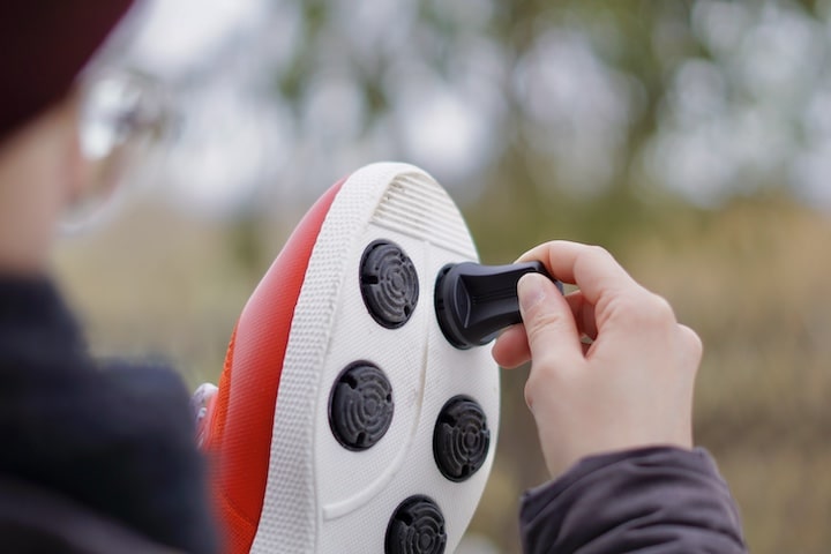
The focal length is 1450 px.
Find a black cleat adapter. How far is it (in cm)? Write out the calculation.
Position in the image: (479, 300)
Edges: (439, 324), (541, 263)
Size in pixels = √((541 − 439)² + (324 − 263)²) = 119 px
Actual size ≈ 6.3 cm
Depth = focal length × actual size / size in pixels = 1450 × 6.3 / 119 = 76.8 cm
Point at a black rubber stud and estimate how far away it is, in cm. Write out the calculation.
Position in the image: (388, 284)
Edges: (380, 240), (396, 328)
Size in pixels = √((396 − 380)² + (328 − 240)²) = 89 px
Actual size ≈ 4.6 cm
Depth = focal length × actual size / size in pixels = 1450 × 4.6 / 89 = 74.9 cm
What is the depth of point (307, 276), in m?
0.737
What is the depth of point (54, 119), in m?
0.520
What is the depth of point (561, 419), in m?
0.672
